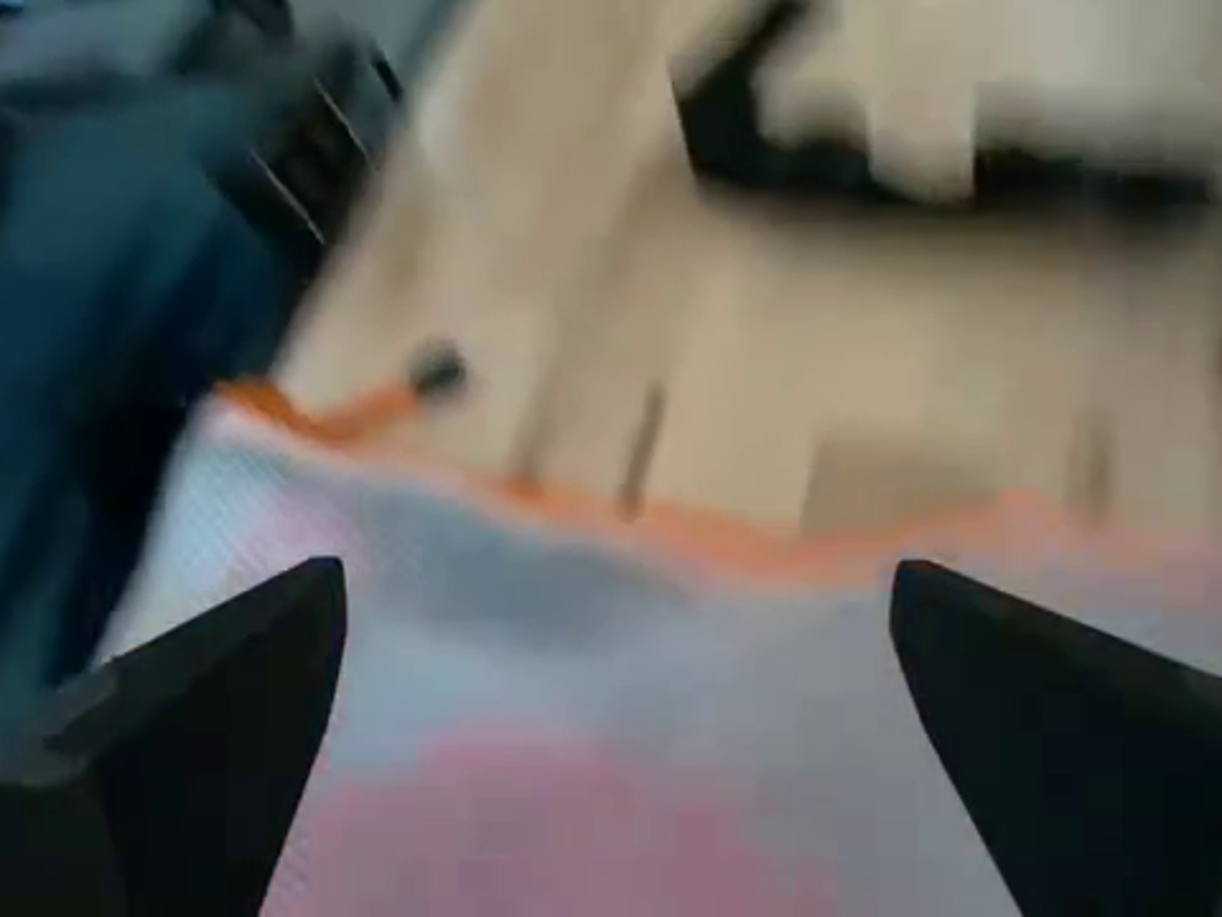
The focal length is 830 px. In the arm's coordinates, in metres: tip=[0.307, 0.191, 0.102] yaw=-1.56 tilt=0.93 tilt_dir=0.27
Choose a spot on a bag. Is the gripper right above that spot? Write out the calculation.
Bag: pixel (757, 689)
Spot straight below the gripper: (743, 748)
Offset right in the picture ≈ 0.005 m
Offset up in the picture ≈ 0.014 m
Picture right, in the arm's axes = (cos(yaw), sin(yaw)) = (cos(-1.56), sin(-1.56)) = (0.011, -1.000)
Picture up, in the arm's axes = (-sin(yaw), cos(yaw)) = (1.000, 0.011)
Move = offset right × picture right + offset up × picture up = 0.005 × (0.011, -1.000) + 0.014 × (1.000, 0.011) = (0.014, -0.005) m
Goal = tip + move = (0.307, 0.191) + (0.014, -0.005) = (0.321, 0.186) m
Distance to move = √(0.014² + (-0.005)²) = 0.015 m
Lined up (within 0.02 m)? 0.015 < 0.02, so yes
